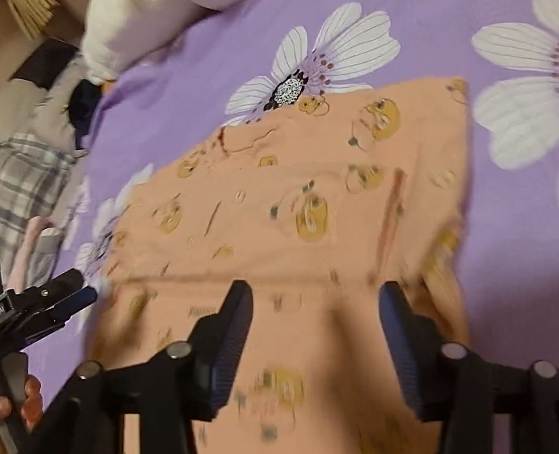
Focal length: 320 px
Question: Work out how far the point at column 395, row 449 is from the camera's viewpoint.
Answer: 4.6 in.

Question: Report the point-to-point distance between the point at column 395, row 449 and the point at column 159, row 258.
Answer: 10.4 in.

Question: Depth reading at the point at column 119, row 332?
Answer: 11.3 in.

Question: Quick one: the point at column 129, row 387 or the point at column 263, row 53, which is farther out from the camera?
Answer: The point at column 263, row 53.

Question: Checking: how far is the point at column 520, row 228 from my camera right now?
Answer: 5.1 in.

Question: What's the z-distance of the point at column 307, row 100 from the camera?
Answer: 10.8 in.

